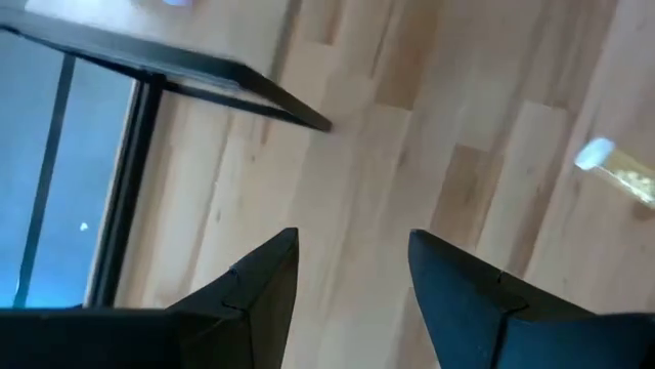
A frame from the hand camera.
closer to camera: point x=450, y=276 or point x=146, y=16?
point x=450, y=276
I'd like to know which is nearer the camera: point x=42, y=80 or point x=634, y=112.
point x=634, y=112
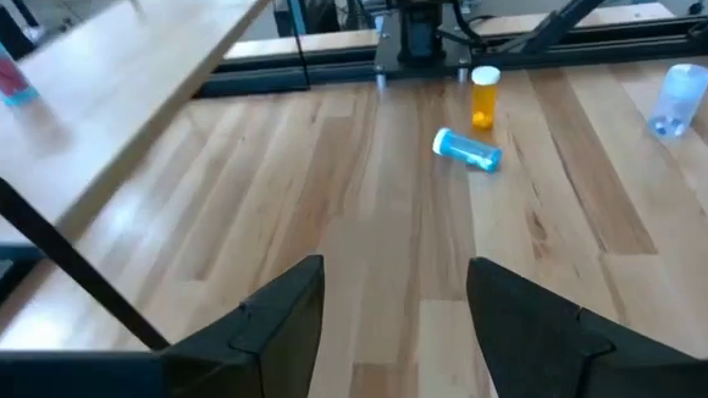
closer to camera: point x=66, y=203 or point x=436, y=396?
point x=66, y=203
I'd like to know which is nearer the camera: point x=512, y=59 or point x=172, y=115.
point x=172, y=115
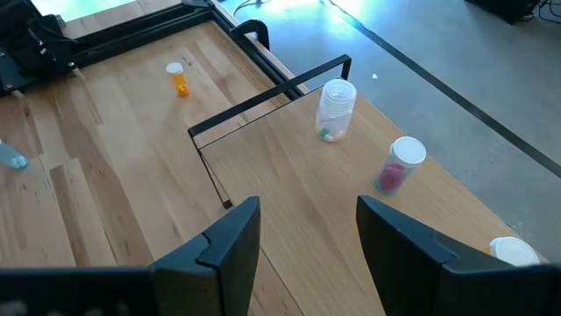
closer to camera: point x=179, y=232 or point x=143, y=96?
point x=179, y=232
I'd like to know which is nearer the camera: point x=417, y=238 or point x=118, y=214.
point x=417, y=238
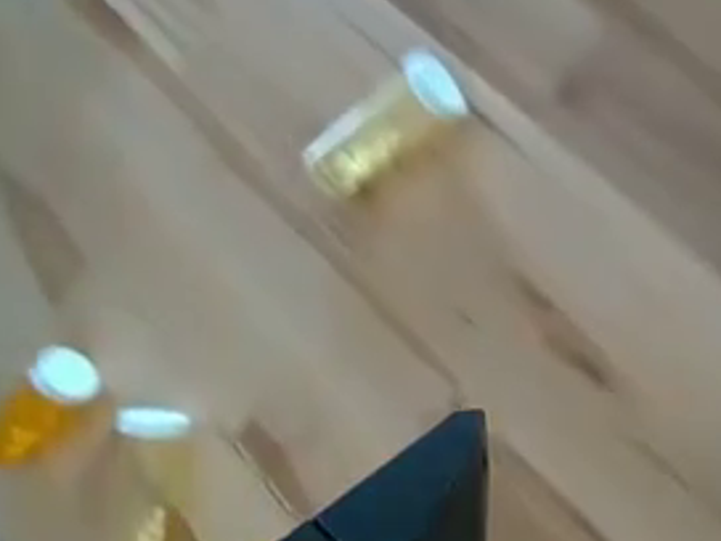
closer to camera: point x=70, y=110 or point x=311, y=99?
point x=311, y=99
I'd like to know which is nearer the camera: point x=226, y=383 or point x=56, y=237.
point x=226, y=383
